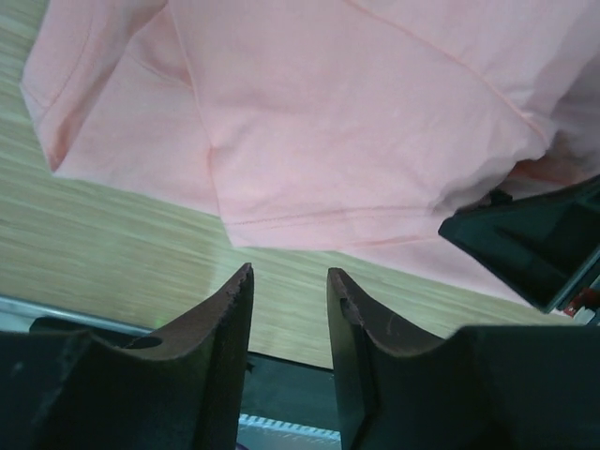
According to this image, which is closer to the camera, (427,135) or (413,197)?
(427,135)

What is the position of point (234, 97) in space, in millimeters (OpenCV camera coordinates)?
(-38, -75, 214)

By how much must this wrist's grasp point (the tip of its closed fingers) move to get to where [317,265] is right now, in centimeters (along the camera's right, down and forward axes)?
(1.7, 1.3, 14.7)

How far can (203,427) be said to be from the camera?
0.067 meters

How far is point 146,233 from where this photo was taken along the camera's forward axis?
0.271 meters

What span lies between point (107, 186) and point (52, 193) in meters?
0.045

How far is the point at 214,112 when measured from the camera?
0.216 m

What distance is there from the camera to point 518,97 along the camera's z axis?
0.213 meters

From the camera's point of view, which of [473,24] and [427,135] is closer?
[473,24]

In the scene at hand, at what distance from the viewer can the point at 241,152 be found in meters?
0.233

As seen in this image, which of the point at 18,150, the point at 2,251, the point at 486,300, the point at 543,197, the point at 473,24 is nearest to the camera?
the point at 473,24

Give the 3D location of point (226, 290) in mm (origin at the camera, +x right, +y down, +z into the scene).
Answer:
(-23, 19, 113)

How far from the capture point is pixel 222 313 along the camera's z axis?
0.093 metres

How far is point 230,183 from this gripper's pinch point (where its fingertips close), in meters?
0.113

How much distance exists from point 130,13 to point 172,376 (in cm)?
20.5

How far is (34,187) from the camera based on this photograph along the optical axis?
0.245 meters

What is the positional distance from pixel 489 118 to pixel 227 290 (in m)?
0.188

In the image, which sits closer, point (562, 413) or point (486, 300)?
point (562, 413)

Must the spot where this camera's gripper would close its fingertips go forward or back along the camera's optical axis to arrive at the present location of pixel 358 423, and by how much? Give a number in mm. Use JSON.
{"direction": "back", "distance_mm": 66}

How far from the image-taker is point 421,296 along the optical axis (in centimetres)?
32.3

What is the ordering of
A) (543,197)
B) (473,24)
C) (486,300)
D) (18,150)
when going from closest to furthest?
(473,24), (543,197), (18,150), (486,300)

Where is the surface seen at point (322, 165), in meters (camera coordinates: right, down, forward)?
(0.014, -0.040, 0.241)

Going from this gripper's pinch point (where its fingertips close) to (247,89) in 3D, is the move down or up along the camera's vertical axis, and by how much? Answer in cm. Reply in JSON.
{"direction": "up", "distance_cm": 9.8}

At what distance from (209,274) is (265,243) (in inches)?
2.44

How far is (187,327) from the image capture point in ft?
0.275

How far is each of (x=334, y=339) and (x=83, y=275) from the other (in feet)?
0.818

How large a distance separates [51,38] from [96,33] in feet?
0.074
